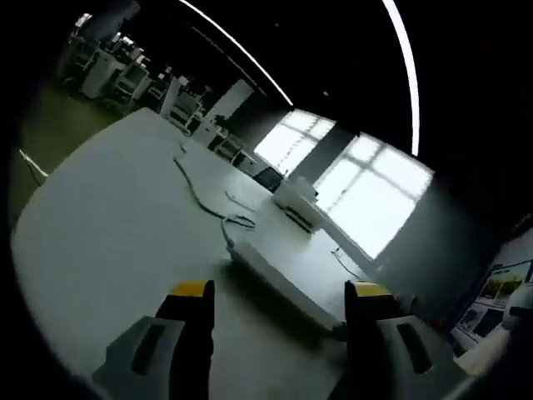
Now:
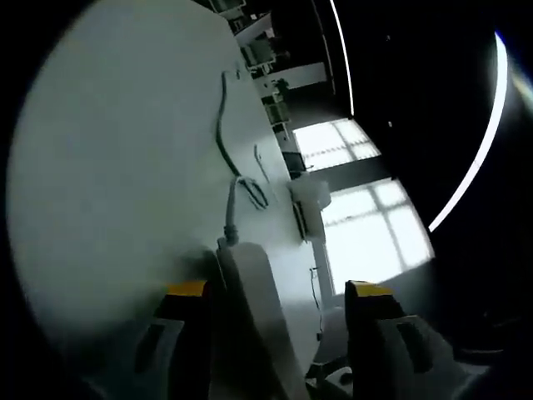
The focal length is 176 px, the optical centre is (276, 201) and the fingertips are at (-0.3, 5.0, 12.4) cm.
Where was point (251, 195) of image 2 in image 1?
[239, 225]
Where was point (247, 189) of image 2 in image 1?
[235, 222]
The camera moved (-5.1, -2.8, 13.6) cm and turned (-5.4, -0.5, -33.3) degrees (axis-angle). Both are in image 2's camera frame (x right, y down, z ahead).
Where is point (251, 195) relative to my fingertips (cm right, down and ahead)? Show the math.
Same point in image 1: (239, 225)
Lens distortion: too large to triangulate
Depth ≈ 33.2 cm
Right of the camera ≈ -4.9 cm
Down from the camera ≈ -1.1 cm
Offset = (right, down, depth) − fingertips = (-4.9, -1.1, 33.2) − (-0.3, 5.0, 12.4) = (-4.6, -6.1, 20.8) cm
Between the fingers? no
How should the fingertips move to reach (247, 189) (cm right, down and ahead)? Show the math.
Same point in image 1: (235, 222)
Lens distortion: too large to triangulate
Depth ≈ 32.2 cm
Right of the camera = (x − centre x) × depth ÷ focal length = (247 − 276) × 32.2 ÷ 176 = -5.3 cm
Down from the camera = (y − centre y) × depth ÷ focal length = (189 − 201) × 32.2 ÷ 176 = -2.2 cm
Offset = (right, down, depth) − fingertips = (-5.3, -2.2, 32.2) − (-0.3, 5.0, 12.4) = (-5.0, -7.2, 19.8) cm
Between the fingers? no
